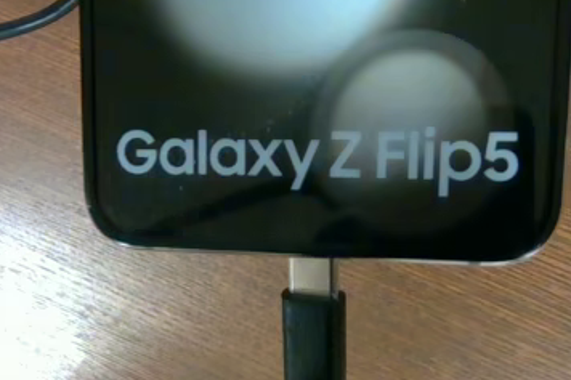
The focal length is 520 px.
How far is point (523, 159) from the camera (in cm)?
7.2
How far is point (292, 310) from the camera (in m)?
0.089
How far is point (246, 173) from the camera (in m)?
0.077
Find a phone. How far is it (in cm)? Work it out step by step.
Position in the image: (324, 84)
Edge pixels: (84, 105), (568, 105)
Apparent span = 568 - 84 = 484 px
Actual span: about 7.0 cm
Distance from the camera = focal length * actual span / apparent span = 520 * 7.0 / 484 = 7.5 cm
